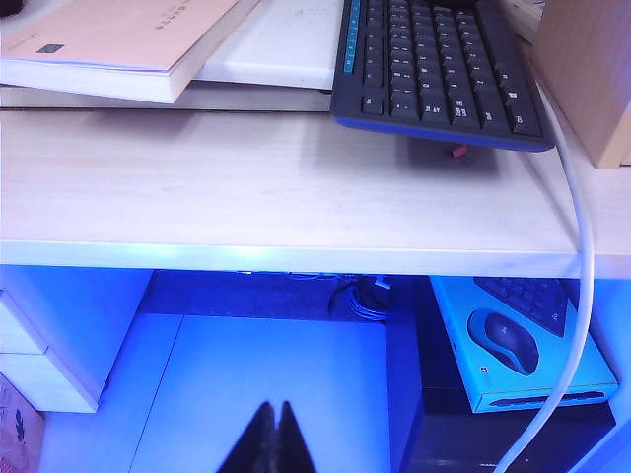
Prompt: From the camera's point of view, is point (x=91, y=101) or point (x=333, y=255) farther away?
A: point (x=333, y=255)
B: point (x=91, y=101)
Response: B

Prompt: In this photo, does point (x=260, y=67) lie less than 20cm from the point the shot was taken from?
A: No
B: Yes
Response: A

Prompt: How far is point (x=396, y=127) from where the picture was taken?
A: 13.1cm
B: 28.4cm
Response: B

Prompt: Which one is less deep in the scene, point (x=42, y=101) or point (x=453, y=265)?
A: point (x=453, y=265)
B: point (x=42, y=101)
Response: A

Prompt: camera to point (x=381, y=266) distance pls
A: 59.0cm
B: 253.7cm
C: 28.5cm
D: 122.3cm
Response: C

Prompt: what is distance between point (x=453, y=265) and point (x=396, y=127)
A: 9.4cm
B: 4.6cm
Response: A

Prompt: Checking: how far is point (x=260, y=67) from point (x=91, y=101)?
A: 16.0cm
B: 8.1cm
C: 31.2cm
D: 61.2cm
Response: A

